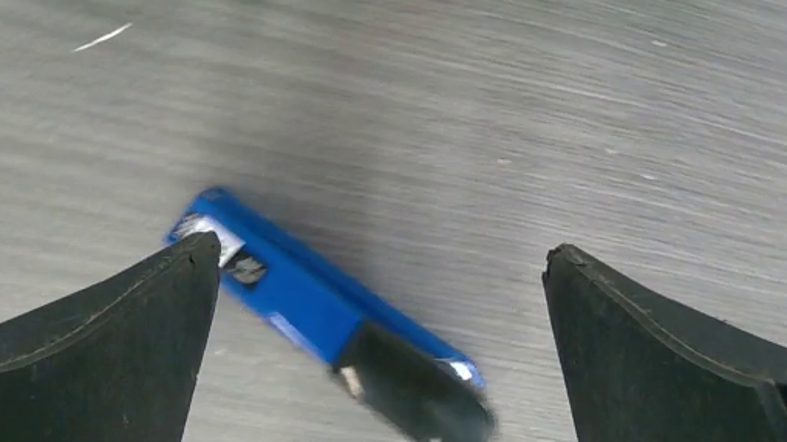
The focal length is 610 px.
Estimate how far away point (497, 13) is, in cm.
28.1
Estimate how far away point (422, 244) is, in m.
0.27
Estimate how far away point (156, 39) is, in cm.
26.6
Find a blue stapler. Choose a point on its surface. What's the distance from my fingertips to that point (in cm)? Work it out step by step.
Where the fingertips would meet: at (379, 255), depth: about 14.9 cm
Blue stapler: at (385, 359), depth: about 21.4 cm
Forward = object depth - fingertip depth = 21.4 - 14.9 = 6.5 cm
Right of the fingertips: about 0.1 cm
Down from the fingertips: about 4.5 cm
Distance = sqrt(forward^2 + right^2 + down^2) = sqrt(6.5^2 + 0.1^2 + 4.5^2) = 7.9 cm
